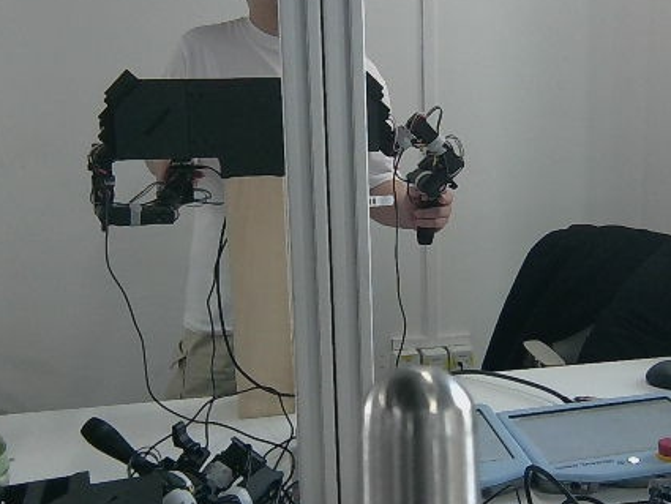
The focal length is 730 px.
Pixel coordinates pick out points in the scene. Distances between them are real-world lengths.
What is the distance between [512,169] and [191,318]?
4.795ft

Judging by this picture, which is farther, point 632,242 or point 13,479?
point 632,242

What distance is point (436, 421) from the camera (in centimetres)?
12.4

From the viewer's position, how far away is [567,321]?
1959mm

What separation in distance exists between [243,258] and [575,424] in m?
0.565

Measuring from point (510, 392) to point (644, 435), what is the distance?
0.274m

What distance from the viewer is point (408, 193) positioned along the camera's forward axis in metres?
1.422

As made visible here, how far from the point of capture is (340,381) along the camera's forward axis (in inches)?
22.79

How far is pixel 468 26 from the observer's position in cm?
248.9

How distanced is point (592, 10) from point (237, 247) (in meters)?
1.918

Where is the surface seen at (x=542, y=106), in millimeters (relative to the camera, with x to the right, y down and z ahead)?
(737, -518, 2581)

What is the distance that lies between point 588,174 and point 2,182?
199.9 centimetres

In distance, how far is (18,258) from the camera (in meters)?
2.418

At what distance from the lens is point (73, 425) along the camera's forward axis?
1219 millimetres

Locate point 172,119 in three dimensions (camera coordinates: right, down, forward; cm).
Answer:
(-24.5, -20.0, 111.9)

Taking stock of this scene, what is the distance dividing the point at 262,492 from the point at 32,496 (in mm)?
287

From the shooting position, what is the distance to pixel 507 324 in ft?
6.576

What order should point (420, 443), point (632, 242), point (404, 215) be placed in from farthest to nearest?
1. point (632, 242)
2. point (404, 215)
3. point (420, 443)

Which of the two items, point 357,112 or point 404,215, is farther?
point 404,215

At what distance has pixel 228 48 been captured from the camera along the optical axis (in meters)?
1.525

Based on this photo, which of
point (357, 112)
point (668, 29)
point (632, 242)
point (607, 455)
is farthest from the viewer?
point (668, 29)

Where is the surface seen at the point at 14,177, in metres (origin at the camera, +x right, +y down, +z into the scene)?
(-1.015, -0.236, 2.380)

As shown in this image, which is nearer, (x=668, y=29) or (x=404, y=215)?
(x=404, y=215)
